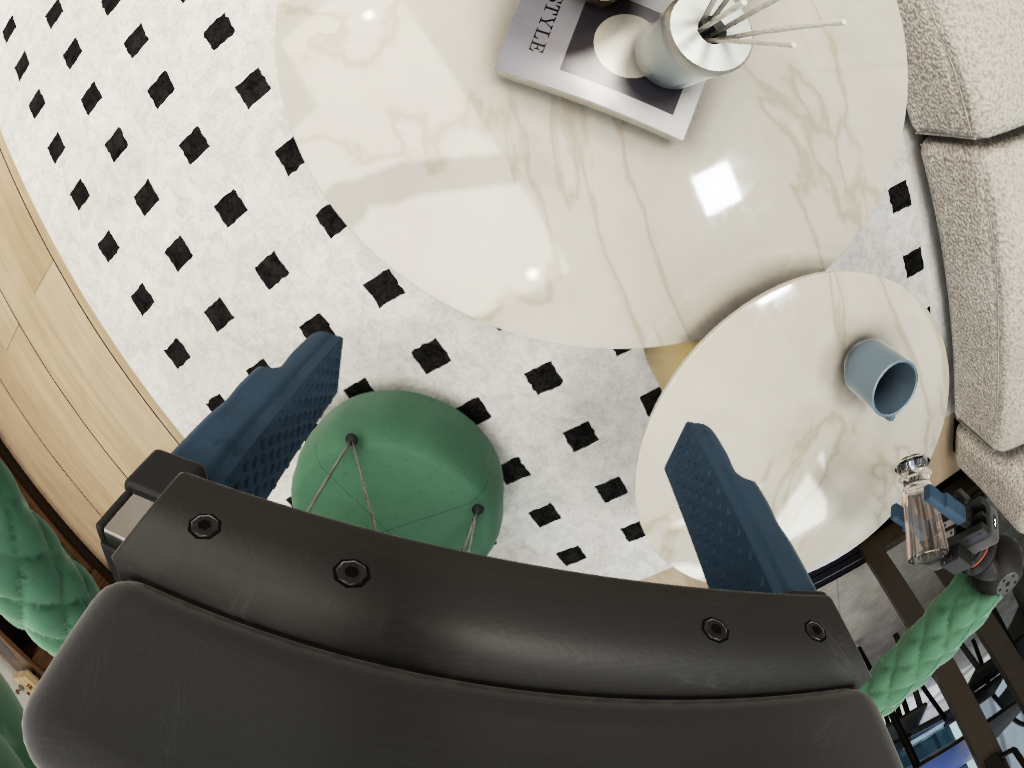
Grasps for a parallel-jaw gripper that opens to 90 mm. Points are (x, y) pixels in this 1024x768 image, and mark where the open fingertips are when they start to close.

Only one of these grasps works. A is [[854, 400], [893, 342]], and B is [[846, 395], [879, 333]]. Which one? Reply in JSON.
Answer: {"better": "A", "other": "slips"}

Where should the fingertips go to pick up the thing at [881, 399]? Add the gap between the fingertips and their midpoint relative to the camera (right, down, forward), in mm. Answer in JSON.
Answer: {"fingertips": [[863, 406], [900, 349]], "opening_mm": 90, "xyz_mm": [471, -8, 504]}

